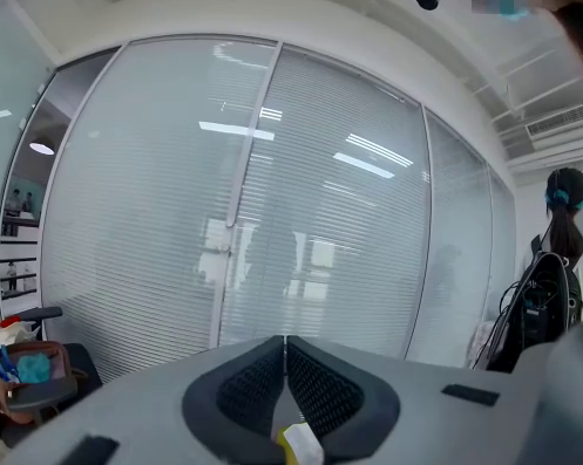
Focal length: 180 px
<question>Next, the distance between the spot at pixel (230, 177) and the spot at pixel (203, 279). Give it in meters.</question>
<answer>0.43 meters.</answer>
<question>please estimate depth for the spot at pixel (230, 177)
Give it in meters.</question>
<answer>0.70 meters.</answer>
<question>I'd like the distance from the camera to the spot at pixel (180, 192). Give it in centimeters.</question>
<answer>64 centimeters.</answer>
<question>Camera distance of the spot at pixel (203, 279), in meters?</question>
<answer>0.63 meters.</answer>
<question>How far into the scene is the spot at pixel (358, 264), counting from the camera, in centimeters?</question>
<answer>80 centimeters.</answer>
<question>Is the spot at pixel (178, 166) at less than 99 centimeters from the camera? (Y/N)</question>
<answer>Y.</answer>
